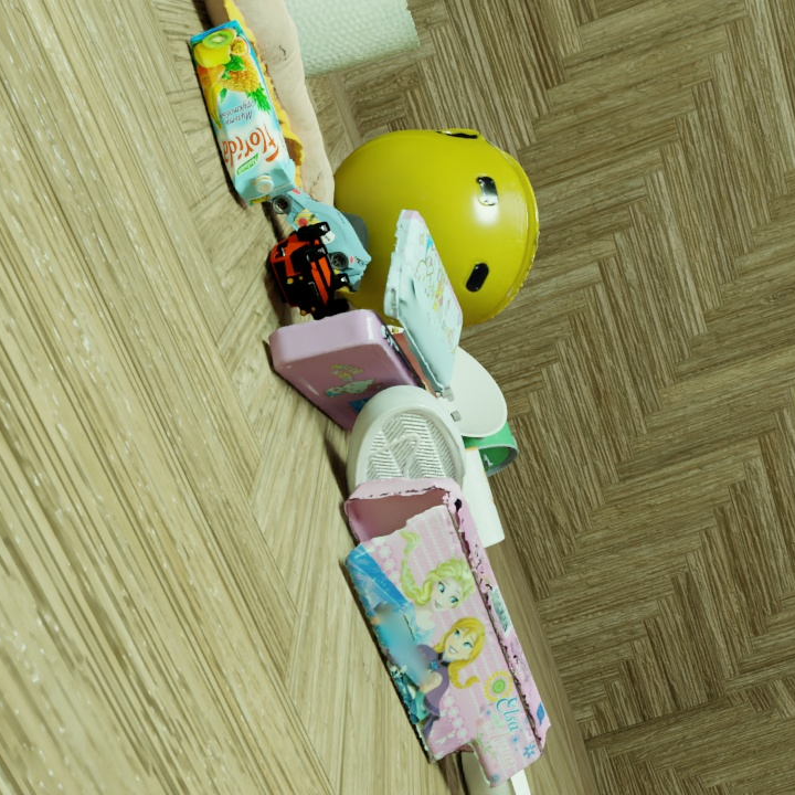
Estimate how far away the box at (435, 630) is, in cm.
68.7
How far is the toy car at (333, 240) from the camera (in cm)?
80.3
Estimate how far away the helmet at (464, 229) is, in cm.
98.4
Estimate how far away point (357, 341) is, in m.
0.680
